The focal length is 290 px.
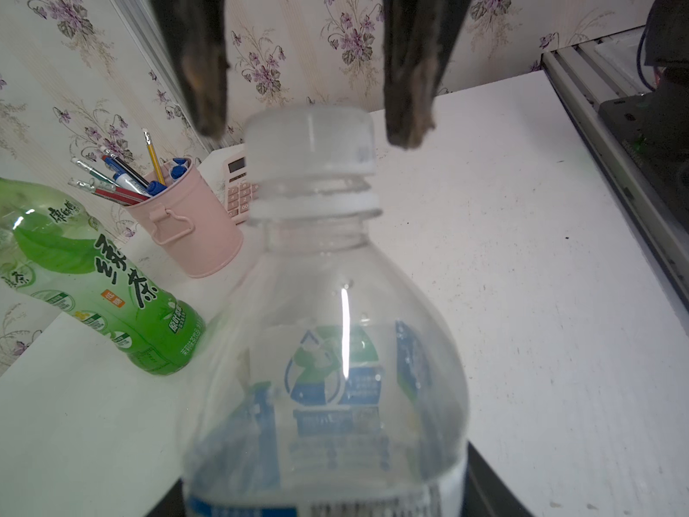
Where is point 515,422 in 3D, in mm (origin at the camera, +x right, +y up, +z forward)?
(106, -96, 183)

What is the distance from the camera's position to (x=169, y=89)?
0.67 m

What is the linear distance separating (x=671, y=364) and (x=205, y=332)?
372 mm

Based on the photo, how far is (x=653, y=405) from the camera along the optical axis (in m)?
0.17

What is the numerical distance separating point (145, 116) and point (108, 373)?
52.7 cm

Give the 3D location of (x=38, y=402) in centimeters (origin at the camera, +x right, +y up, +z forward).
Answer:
(-34.1, -15.1, 31.9)

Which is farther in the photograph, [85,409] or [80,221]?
[85,409]

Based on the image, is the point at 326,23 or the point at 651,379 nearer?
the point at 651,379

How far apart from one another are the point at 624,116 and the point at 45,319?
81.8 centimetres

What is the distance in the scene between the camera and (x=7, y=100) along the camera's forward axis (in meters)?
0.42

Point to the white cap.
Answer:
(311, 138)

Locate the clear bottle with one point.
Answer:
(324, 357)

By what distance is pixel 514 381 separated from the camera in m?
0.20

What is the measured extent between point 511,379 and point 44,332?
58.4cm

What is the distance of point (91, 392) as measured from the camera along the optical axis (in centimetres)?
30.6

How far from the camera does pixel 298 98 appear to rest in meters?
0.65

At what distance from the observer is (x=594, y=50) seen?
0.46 meters

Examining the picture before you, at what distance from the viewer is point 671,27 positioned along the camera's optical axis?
0.23 metres

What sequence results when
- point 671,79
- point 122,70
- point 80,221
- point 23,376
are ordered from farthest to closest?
point 122,70
point 23,376
point 671,79
point 80,221
